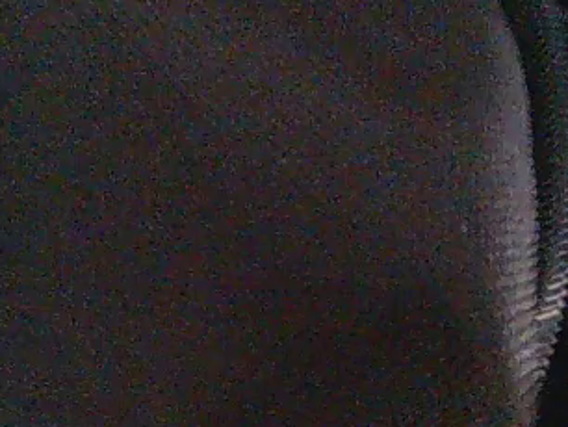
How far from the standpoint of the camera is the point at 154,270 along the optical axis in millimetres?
103

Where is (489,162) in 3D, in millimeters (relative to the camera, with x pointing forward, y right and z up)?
(81, 23, 6)

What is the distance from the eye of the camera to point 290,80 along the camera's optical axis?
9.3 cm

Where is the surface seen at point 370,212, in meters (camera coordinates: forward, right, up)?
(0.083, 0.010, 0.000)

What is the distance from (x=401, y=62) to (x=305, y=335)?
1.38 inches

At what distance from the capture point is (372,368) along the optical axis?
0.258 ft

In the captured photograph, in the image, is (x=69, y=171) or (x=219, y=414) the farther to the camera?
(x=69, y=171)

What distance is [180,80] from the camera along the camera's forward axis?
101mm

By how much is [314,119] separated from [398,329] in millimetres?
28

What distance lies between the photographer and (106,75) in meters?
0.109

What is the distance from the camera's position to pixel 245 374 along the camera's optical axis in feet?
0.292

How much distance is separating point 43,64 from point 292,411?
0.070 metres

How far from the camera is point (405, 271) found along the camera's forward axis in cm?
7.9

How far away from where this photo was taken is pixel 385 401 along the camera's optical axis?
3.03 inches

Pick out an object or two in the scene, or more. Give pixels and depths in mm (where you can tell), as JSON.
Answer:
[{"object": "zip", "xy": [561, 168]}, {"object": "student bag", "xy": [138, 186], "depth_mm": 105}]

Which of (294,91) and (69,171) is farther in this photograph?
(69,171)
